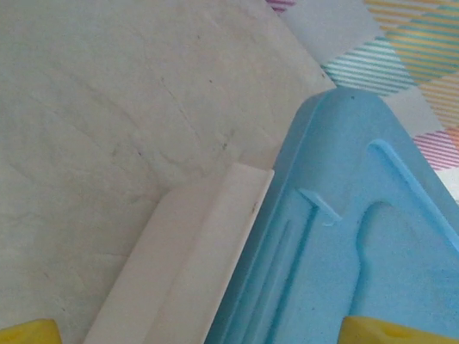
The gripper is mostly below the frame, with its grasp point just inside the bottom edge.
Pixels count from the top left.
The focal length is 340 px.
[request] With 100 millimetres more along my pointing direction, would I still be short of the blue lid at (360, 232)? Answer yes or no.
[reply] no
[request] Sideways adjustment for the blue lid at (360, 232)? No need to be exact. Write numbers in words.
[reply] right seventy millimetres
